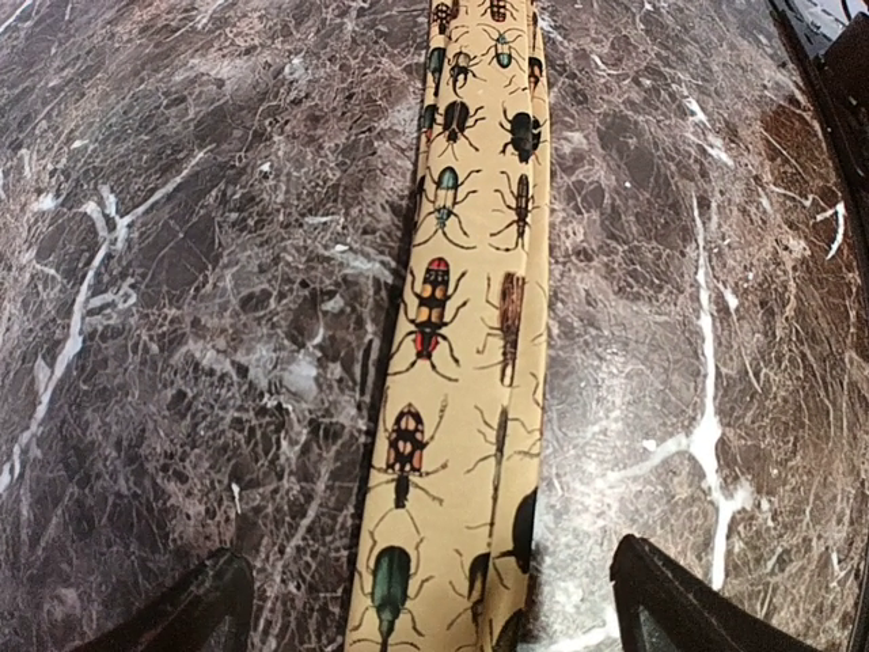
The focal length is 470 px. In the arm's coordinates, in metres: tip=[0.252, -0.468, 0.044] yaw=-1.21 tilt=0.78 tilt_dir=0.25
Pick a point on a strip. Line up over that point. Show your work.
Strip: at (435, 629)
Going straight down, the gripper lands at: (427, 563)
Offset right in the image ≈ 0.001 m
Offset up in the image ≈ -0.019 m
Image right, in the arm's axes = (cos(yaw), sin(yaw)) = (cos(-1.21), sin(-1.21)) = (0.353, -0.936)
Image up, in the arm's axes = (-sin(yaw), cos(yaw)) = (0.936, 0.353)
Move = offset right × image right + offset up × image up = 0.001 × (0.353, -0.936) + (-0.019) × (0.936, 0.353) = (-0.017, -0.008) m
Target = tip + move = (0.252, -0.468) + (-0.017, -0.008) = (0.235, -0.476) m
Distance to move = √((-0.017)² + (-0.008)²) = 0.019 m
Lined up before moving (within 0.02 m)? 0.019 < 0.02, so yes
